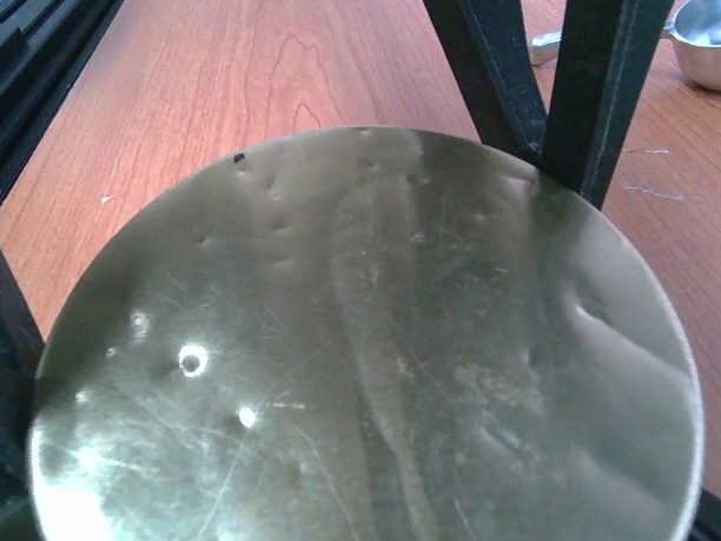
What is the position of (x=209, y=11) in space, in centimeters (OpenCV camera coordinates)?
(-10.6, -18.1, 31.7)

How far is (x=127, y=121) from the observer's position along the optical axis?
0.22m

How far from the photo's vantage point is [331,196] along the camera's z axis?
75 millimetres

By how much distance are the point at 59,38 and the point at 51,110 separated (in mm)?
89

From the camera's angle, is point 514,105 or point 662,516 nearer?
point 662,516

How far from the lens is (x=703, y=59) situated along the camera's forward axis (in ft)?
0.71

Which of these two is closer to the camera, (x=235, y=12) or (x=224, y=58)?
(x=224, y=58)

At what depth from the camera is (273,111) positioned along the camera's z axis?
225 millimetres

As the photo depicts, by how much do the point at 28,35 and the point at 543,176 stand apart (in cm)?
37.4

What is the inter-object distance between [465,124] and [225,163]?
16.0 centimetres

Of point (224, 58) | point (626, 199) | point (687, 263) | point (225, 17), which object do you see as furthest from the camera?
point (225, 17)

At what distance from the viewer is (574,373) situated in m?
0.05

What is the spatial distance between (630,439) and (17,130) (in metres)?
0.33

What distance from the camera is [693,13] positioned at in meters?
0.23

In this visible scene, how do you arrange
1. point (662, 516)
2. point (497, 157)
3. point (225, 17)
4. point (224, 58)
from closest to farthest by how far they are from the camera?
point (662, 516) → point (497, 157) → point (224, 58) → point (225, 17)

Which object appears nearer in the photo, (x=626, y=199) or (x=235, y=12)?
(x=626, y=199)

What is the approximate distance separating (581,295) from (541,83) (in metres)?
0.22

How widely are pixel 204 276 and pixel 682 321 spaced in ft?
0.47

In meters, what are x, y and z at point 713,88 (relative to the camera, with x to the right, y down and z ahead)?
(0.177, -0.091, 0.229)

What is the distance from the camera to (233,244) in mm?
69

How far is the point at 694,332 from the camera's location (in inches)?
5.38

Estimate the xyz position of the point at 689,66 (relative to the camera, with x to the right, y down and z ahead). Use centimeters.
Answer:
(16.2, -10.0, 22.4)

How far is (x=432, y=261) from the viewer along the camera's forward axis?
0.214 feet
